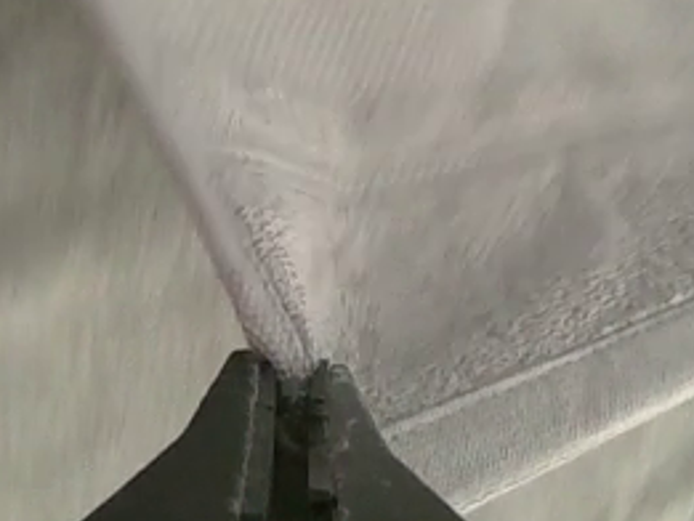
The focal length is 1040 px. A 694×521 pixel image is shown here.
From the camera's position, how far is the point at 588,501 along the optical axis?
1.379 ft

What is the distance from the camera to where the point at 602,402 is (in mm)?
183

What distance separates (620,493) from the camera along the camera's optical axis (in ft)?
1.430

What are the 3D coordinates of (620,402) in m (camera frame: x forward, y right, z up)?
(0.185, 0.048, -0.025)

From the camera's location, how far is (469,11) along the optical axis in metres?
0.301

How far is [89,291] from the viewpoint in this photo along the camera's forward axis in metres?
0.273

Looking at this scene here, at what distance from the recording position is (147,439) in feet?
0.950

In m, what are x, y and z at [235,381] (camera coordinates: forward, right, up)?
(0.127, -0.014, -0.015)

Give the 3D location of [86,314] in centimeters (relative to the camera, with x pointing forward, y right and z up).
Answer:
(27.4, -6.9, -1.4)

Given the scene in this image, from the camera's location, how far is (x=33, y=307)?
0.868 ft

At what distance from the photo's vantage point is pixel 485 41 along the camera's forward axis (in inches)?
11.70

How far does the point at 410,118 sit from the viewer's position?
266 mm
